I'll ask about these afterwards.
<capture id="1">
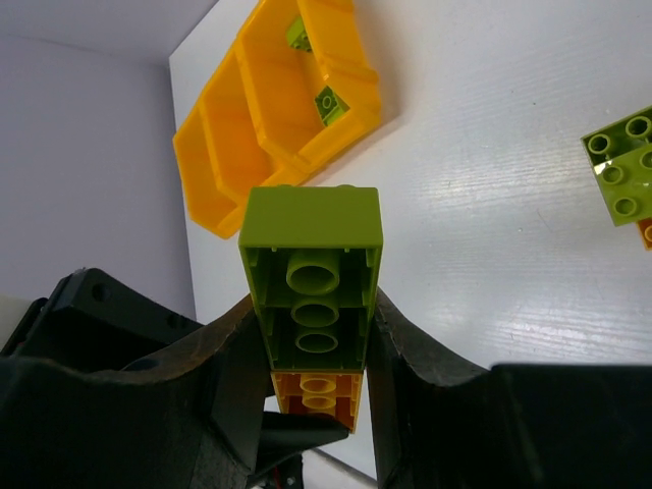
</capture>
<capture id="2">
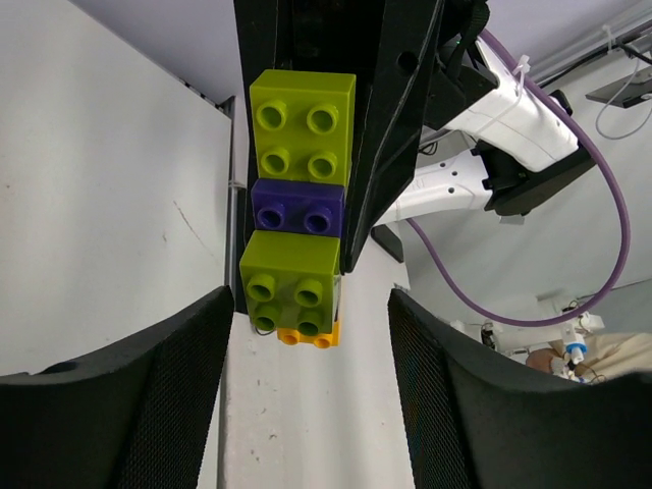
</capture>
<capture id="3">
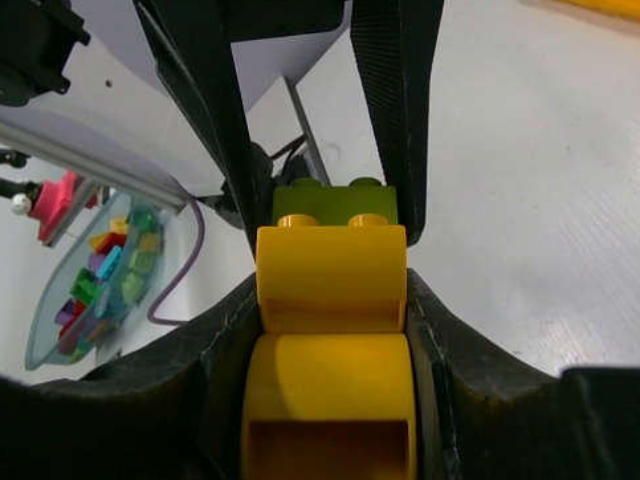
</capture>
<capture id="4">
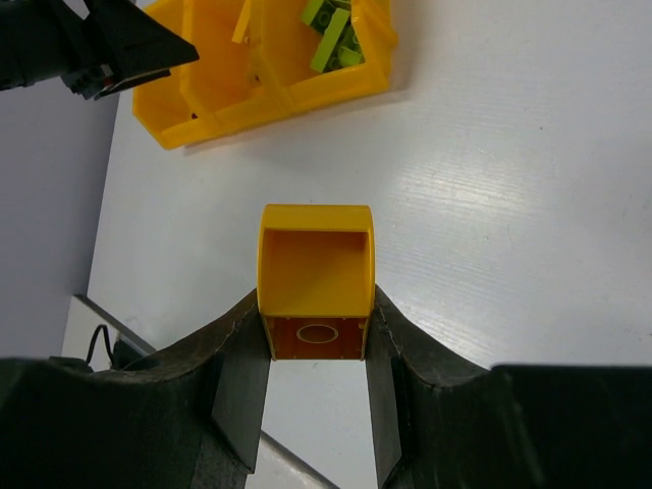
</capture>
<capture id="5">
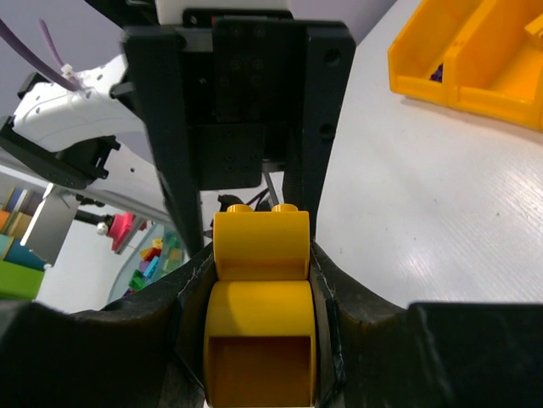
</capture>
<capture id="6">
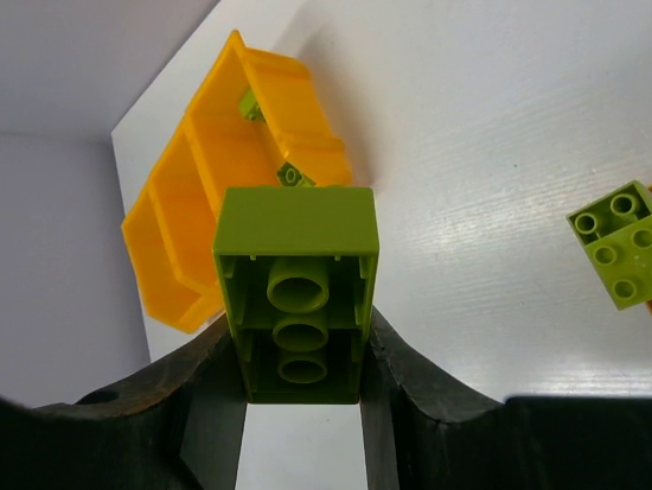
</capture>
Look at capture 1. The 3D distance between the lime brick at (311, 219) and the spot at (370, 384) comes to 5.8 centimeters.
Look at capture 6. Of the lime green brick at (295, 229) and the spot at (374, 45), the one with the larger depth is the spot at (374, 45).
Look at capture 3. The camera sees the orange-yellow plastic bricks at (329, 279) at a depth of 11.1 centimeters.
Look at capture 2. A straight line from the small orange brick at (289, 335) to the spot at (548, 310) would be 225.6 centimeters long.
